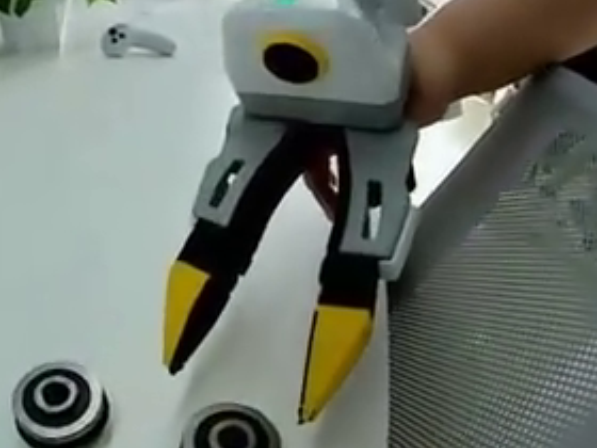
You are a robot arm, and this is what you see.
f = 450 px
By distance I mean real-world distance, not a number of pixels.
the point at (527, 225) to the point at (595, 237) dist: 5 centimeters
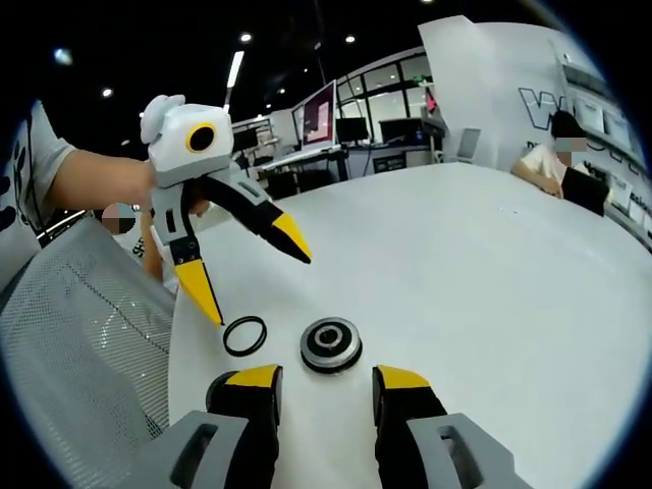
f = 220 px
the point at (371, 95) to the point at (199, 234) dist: 396 centimeters
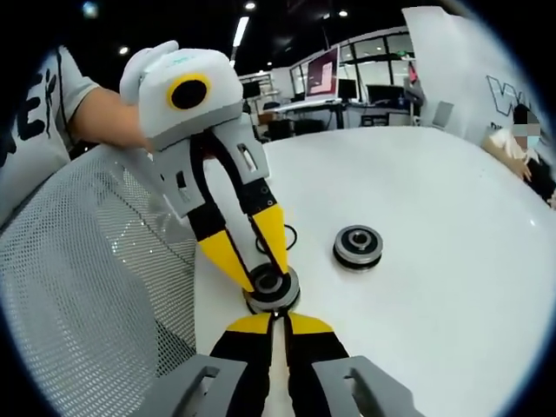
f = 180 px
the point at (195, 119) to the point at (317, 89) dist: 78 centimeters
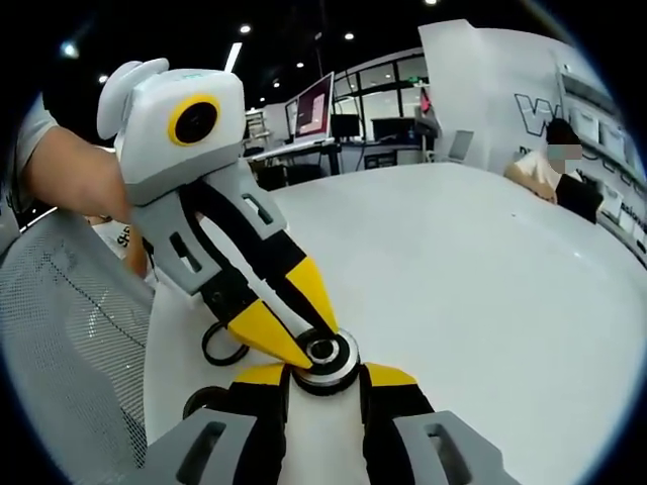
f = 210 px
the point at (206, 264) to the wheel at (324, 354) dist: 8 centimeters
